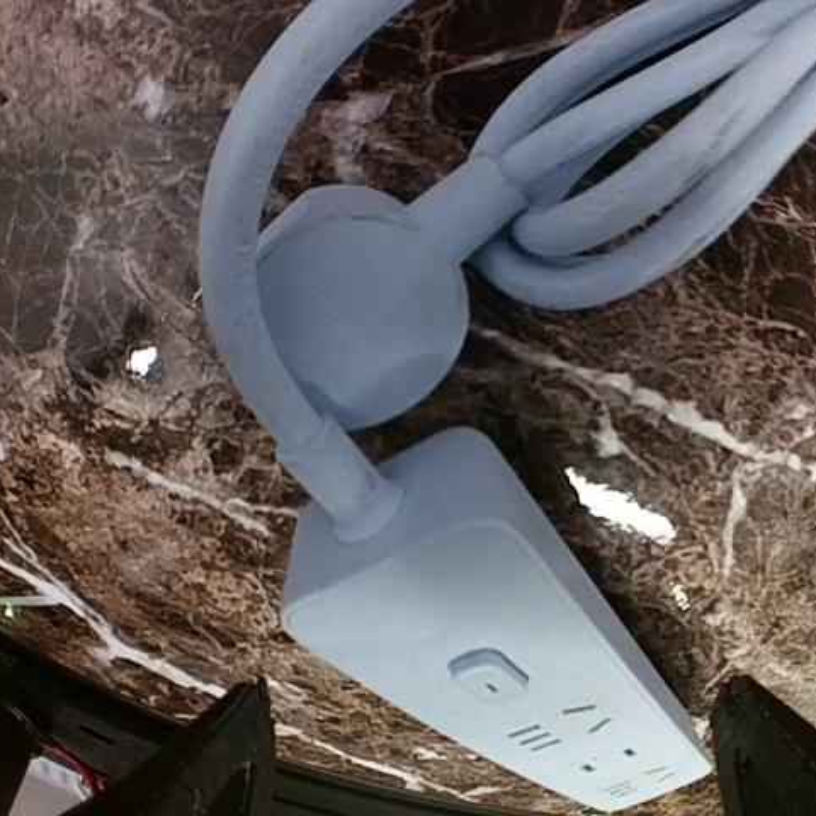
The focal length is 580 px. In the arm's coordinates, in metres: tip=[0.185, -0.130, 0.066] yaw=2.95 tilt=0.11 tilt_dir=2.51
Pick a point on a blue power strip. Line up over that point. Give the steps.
Blue power strip: at (485, 655)
Going straight down, the gripper lands at: (496, 685)
Offset right in the picture ≈ -0.002 m
Offset up in the picture ≈ 0.008 m
Picture right, in the arm's axes = (cos(yaw), sin(yaw)) = (cos(2.95), sin(2.95)) = (-0.982, 0.190)
Picture up, in the arm's axes = (-sin(yaw), cos(yaw)) = (-0.190, -0.982)
Move = offset right · picture right + offset up · picture up = -0.002 · (-0.982, 0.190) + 0.008 · (-0.190, -0.982) = (0.000, -0.008) m
Target = tip + move = (0.185, -0.130) + (0.000, -0.008) = (0.185, -0.138) m
Distance to move = √(0.000² + (-0.008)²) = 0.008 m
Lined up already (within 0.02 m)? 0.008 < 0.02, so yes
